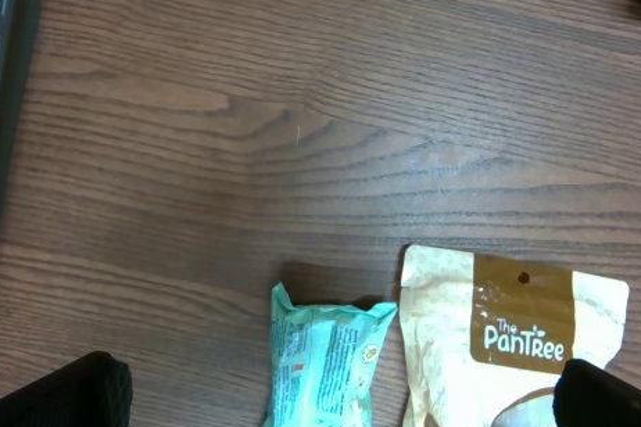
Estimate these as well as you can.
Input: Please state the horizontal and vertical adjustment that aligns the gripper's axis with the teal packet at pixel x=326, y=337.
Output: 0.7 cm left / 10.8 cm down
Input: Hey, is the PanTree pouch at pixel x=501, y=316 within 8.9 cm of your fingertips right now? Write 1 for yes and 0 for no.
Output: 0
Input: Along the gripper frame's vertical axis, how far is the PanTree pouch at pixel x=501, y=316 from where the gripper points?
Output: 10.1 cm down
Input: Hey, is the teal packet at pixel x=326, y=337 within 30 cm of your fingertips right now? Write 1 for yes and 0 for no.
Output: 1
